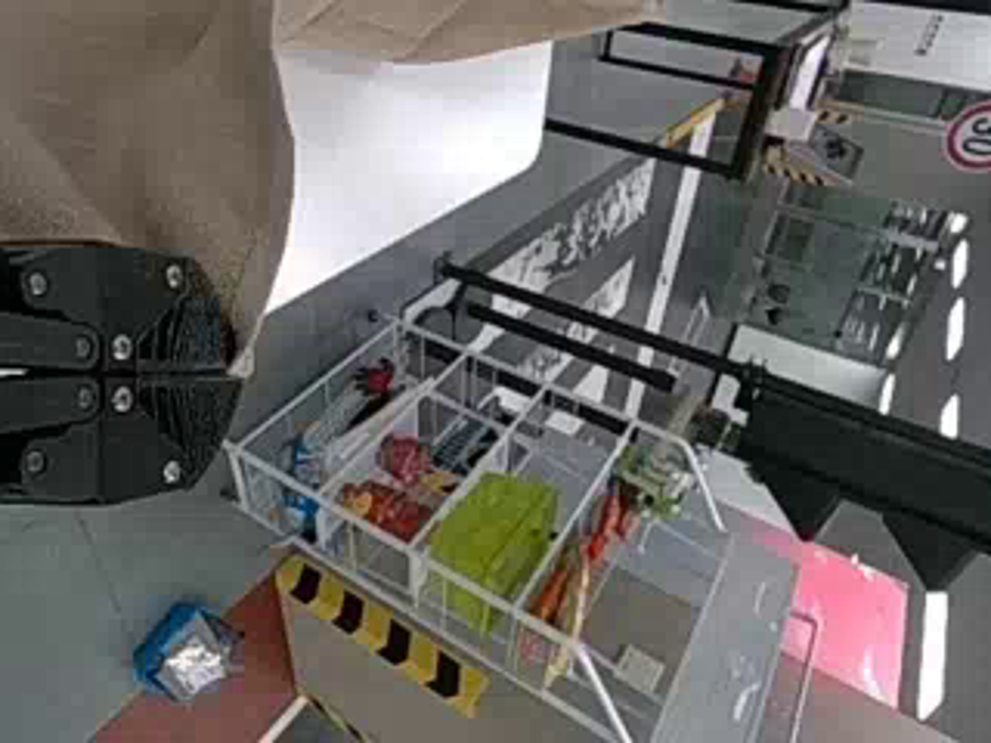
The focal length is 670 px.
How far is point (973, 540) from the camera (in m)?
1.776
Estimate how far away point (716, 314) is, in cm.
967.5
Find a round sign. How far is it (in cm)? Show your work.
Position in the image: (989, 128)
Edge pixels: (987, 103), (987, 168)
Apparent span = 168 − 103 = 65 px
Real span ≈ 44.2 cm
Distance from the camera = focal length × real span ÷ apparent span = 670 × 44.2 ÷ 65 = 455.6 cm
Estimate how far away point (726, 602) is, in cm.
172.1
